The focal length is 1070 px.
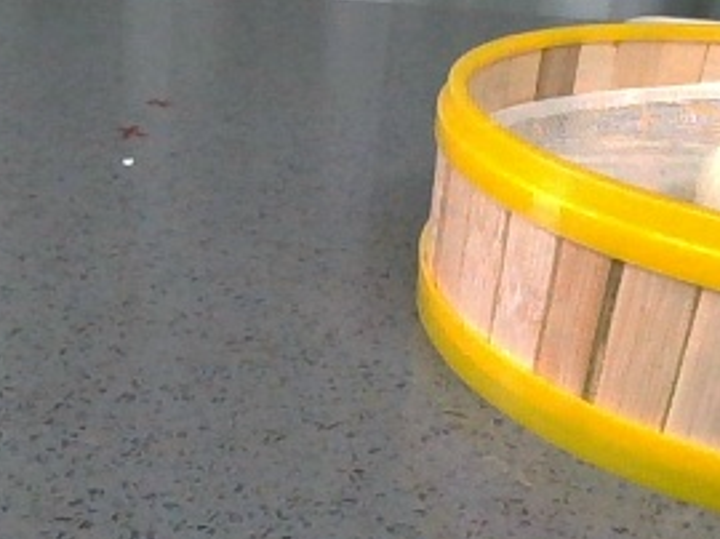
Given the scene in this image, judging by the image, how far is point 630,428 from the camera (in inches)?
9.67

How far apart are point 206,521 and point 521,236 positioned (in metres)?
0.100

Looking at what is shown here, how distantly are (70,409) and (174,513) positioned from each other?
51 millimetres

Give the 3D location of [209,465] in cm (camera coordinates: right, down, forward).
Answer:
(-3.5, 4.5, 24.3)

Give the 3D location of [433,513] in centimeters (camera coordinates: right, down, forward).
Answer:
(1.6, 5.4, 23.3)

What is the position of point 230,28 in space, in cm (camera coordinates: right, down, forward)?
(-8.4, -15.3, 70.7)

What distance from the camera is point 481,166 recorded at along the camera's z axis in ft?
0.881

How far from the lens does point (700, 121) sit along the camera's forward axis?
0.411 metres

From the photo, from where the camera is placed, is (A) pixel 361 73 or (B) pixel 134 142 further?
(A) pixel 361 73

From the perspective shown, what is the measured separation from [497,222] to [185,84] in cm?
32.7

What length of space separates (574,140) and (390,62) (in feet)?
0.864

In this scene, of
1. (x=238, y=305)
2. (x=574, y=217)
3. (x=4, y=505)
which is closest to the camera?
(x=4, y=505)

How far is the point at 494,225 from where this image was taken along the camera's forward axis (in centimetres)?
26.8

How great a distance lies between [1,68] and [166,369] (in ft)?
1.126

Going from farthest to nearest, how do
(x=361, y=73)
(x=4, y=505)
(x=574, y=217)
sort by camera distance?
(x=361, y=73) > (x=574, y=217) > (x=4, y=505)

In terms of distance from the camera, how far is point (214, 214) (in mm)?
391

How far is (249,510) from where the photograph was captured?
22.9 centimetres

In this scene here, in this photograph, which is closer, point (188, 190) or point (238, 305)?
point (238, 305)

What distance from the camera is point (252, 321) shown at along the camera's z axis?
0.313m

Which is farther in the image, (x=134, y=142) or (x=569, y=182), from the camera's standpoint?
(x=134, y=142)

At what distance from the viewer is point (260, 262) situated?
0.353 meters

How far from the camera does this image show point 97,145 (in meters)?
0.454

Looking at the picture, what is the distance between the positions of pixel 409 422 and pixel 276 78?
349 mm
